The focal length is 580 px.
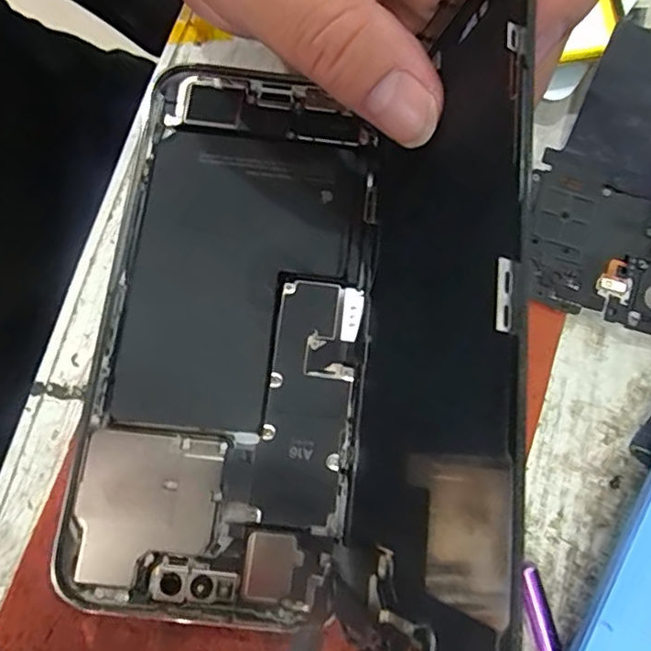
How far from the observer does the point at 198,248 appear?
0.174 metres

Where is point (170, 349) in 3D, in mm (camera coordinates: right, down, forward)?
(-43, 7, 164)

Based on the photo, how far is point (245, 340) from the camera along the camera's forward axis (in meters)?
0.167

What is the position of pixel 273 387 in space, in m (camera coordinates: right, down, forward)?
(-0.015, 0.017, 0.163)

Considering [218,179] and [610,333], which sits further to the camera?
[610,333]

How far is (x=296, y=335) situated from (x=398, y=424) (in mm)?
39

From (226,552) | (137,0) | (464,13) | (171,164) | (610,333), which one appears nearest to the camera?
(464,13)

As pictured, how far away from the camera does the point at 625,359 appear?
0.665ft

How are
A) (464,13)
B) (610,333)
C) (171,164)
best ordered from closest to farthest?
1. (464,13)
2. (171,164)
3. (610,333)

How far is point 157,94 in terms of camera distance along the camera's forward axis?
0.184 metres

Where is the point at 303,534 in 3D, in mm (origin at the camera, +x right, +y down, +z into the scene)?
(-6, 56, 155)

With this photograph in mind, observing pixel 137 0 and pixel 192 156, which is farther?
pixel 137 0

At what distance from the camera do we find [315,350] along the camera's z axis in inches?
6.55

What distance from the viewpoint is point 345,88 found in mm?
142

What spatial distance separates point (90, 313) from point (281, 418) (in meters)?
0.094

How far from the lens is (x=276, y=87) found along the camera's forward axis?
18.6cm

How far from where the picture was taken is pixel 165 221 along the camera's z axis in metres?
0.175

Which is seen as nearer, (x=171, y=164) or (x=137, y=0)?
(x=171, y=164)

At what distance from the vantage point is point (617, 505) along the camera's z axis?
194 mm

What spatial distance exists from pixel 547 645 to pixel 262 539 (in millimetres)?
100

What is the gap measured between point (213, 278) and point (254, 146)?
4.4 centimetres

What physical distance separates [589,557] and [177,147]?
18.9cm

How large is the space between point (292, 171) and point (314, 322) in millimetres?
48
